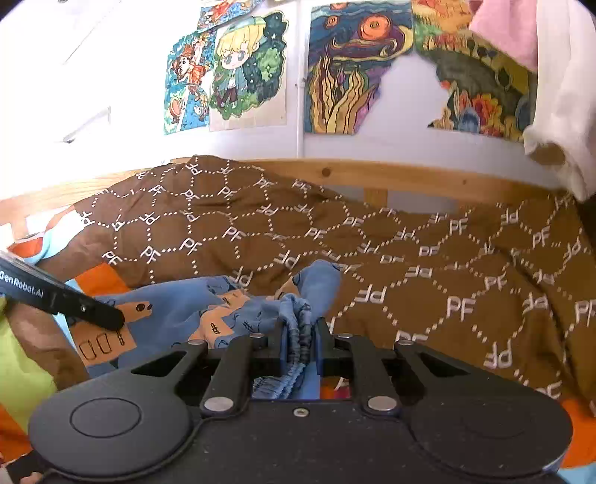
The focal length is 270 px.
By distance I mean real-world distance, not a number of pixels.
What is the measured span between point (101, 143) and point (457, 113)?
1512mm

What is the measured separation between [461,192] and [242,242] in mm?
413

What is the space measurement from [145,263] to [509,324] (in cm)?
49.6

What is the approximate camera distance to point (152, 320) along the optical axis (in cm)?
20.4

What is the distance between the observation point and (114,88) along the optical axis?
938 millimetres

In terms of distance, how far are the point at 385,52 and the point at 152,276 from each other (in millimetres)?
655

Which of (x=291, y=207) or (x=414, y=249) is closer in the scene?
(x=414, y=249)

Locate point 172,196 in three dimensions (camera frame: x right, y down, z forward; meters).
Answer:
(-0.242, -0.109, 0.479)

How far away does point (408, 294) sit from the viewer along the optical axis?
29.9 centimetres

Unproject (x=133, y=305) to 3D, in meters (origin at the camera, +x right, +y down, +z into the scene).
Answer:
(-0.140, 0.043, 0.202)

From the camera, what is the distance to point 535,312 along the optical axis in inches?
7.81

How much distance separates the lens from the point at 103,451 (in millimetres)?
32

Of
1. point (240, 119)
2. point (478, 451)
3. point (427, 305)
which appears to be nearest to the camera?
point (478, 451)

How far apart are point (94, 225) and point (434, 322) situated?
1.725 feet

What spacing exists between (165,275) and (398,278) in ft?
1.090

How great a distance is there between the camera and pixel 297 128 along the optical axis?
63.7cm

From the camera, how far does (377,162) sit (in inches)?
20.90

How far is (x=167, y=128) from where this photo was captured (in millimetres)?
832

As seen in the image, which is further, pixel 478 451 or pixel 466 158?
pixel 466 158

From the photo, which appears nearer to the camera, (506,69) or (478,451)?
(478,451)

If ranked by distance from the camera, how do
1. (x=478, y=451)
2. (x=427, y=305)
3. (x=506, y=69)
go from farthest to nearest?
(x=506, y=69), (x=427, y=305), (x=478, y=451)

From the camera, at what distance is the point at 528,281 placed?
0.242 metres

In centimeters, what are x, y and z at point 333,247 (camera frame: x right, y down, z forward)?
(5.5, -1.1, 46.3)
